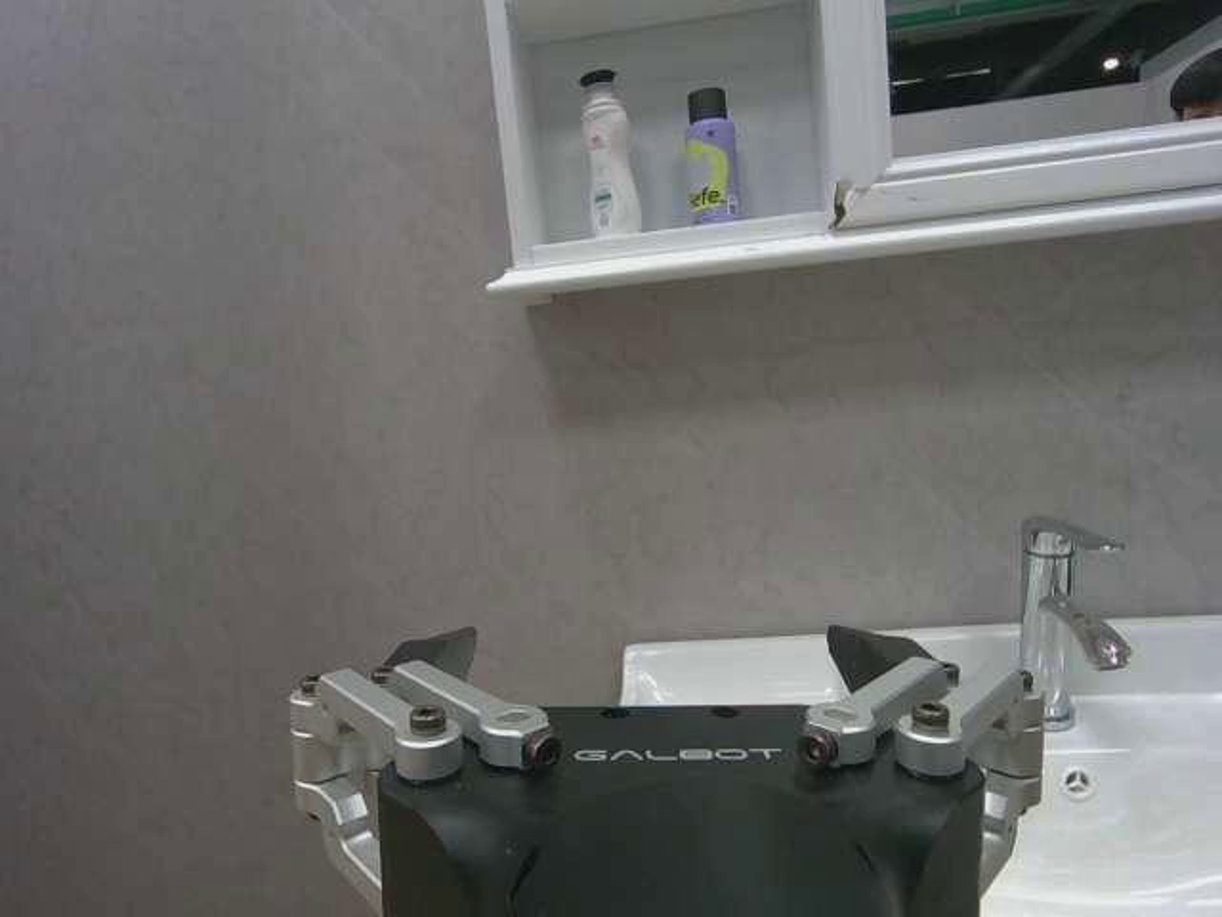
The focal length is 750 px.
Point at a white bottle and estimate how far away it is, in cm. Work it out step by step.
Pixel: (604, 119)
Edge pixels: (603, 71), (617, 233)
Apparent size = sqrt((617 - 603)^2 + (233 - 71)^2) = 163 px
Physical size ≈ 14.4 cm
Depth = focal length * physical size / apparent size = 750 * 14.4 / 163 = 66.3 cm
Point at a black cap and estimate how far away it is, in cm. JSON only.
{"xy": [707, 104], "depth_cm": 65.3}
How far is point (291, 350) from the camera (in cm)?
80.7
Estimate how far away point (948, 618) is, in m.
0.758
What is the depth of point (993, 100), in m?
0.613
